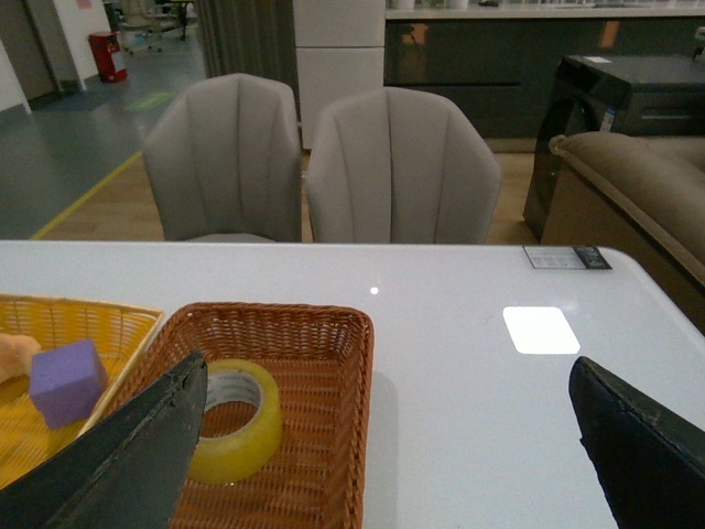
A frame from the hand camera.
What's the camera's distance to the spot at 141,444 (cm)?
Approximately 7.3 cm.

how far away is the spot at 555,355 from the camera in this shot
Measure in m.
0.588 m or so.

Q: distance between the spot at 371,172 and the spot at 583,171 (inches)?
Just about 30.2 in.

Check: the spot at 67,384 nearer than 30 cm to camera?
no

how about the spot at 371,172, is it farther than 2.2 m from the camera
no

